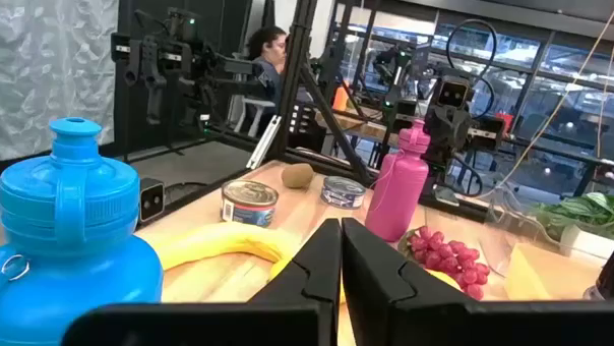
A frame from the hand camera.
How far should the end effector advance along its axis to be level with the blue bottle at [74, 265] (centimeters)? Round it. approximately 2 centimeters
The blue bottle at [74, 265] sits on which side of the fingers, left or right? left
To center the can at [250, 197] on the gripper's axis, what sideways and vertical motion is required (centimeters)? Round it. 10 centimeters to the left and 14 centimeters down
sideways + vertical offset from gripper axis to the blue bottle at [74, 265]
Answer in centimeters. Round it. 11 centimeters to the left and 3 centimeters down
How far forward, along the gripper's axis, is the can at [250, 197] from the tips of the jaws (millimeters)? approximately 346 millimeters
